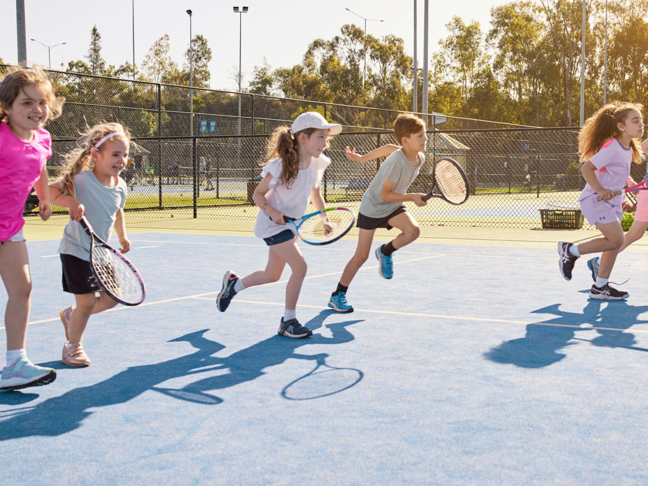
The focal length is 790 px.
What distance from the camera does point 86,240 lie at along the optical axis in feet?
14.3

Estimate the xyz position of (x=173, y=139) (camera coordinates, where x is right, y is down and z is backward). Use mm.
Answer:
(-3420, -2378, -18415)

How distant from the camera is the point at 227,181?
30540 millimetres

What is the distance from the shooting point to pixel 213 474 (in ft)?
9.26

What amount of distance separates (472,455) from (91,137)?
277 centimetres

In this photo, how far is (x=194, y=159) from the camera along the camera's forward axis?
1826 centimetres

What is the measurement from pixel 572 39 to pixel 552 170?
2018 cm

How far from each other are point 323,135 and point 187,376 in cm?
183

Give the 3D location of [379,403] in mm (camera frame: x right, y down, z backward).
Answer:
(256, 741, -3623)

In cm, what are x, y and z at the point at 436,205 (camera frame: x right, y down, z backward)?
(305, -102, -2114)

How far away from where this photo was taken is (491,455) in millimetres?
2901

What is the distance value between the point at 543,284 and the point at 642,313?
5.56ft

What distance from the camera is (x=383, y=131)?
17.1 metres

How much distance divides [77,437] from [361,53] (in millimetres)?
62134

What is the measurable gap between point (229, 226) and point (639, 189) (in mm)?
9731

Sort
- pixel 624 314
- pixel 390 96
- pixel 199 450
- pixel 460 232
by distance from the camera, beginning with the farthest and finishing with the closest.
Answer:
pixel 390 96, pixel 460 232, pixel 624 314, pixel 199 450

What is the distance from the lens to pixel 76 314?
178 inches

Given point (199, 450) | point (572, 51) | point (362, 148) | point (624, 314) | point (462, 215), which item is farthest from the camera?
point (572, 51)

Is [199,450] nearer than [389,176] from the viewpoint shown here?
Yes

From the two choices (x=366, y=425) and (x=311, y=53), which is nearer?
(x=366, y=425)

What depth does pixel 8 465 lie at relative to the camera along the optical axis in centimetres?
300

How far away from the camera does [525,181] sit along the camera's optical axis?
33025mm

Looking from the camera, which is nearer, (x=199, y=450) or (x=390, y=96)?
(x=199, y=450)
